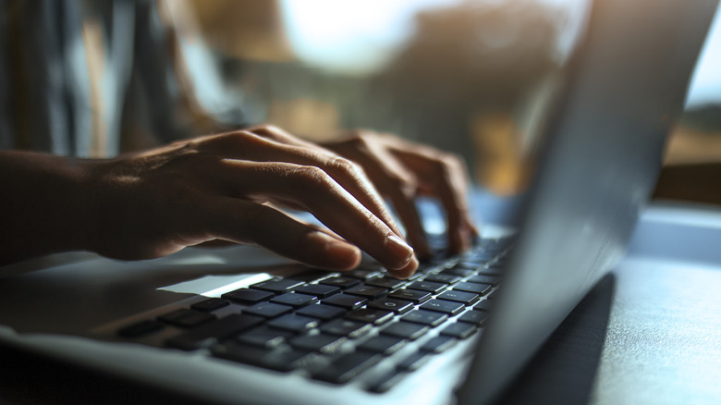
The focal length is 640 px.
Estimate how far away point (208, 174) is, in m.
0.308
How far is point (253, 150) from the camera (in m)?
0.341
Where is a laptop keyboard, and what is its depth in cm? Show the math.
Position in the image: (341, 317)
Endpoints: (119, 337), (491, 298)
Span in pixels = √((491 - 119)² + (337 - 298)²) = 374 px
Actual span ≈ 13.5 cm
Distance = focal length · actual span / span in pixels = 640 · 13.5 / 374 = 23.1 cm
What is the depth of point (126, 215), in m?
0.299
